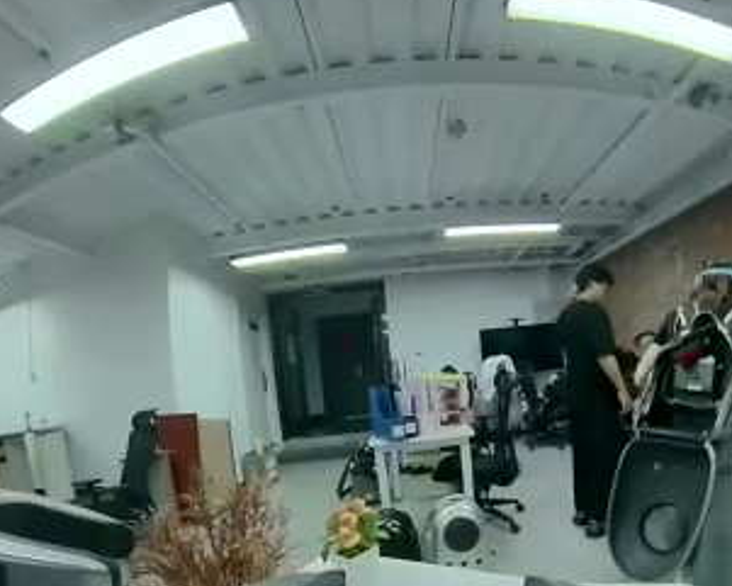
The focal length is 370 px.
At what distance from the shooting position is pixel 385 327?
4.56 meters

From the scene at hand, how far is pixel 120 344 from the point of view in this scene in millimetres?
3286

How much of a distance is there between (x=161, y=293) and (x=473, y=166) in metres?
2.99

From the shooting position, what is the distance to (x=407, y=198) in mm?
3790

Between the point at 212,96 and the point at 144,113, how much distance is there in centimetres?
46.4

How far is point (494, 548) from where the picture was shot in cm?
170.6

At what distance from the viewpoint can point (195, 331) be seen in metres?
3.71

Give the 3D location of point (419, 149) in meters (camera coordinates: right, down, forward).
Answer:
(0.399, -1.158, 2.992)

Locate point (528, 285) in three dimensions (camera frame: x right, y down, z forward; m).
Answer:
(2.055, -0.164, 4.495)

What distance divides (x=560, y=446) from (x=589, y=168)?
3.16m

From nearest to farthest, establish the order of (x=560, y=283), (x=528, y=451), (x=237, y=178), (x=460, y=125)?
(x=460, y=125) < (x=237, y=178) < (x=528, y=451) < (x=560, y=283)

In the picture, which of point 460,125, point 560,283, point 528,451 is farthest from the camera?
point 560,283

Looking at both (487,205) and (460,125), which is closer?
(460,125)

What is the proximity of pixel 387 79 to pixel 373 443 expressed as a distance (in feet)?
6.62

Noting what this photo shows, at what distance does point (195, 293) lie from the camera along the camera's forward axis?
383.4cm

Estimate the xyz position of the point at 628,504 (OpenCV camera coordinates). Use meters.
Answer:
(0.828, 0.626, 0.839)

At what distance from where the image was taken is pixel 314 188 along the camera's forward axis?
3.51 m

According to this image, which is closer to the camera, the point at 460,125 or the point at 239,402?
the point at 460,125

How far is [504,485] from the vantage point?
6.661 feet

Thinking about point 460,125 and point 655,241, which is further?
point 655,241

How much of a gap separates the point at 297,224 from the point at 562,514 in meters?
3.74

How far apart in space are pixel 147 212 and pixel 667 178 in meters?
4.95

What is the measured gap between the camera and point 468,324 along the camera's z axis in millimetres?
4471
